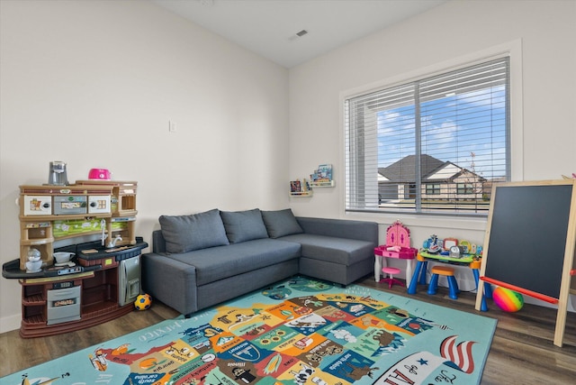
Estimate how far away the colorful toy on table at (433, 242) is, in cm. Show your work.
Endpoints: (422, 245), (441, 245)
Physical span ≈ 20.4 cm
Apparent span = 441 − 422 = 19 px
Focal length ≈ 280 px
Depth = focal length × physical span ÷ apparent span = 280 × 20.4 ÷ 19 = 300.6 cm
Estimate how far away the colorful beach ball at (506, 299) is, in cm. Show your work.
Endpoints: (493, 299), (523, 299)
Physical span ≈ 25.7 cm
Apparent span = 523 − 493 = 30 px
Depth = focal length × physical span ÷ apparent span = 280 × 25.7 ÷ 30 = 239.9 cm
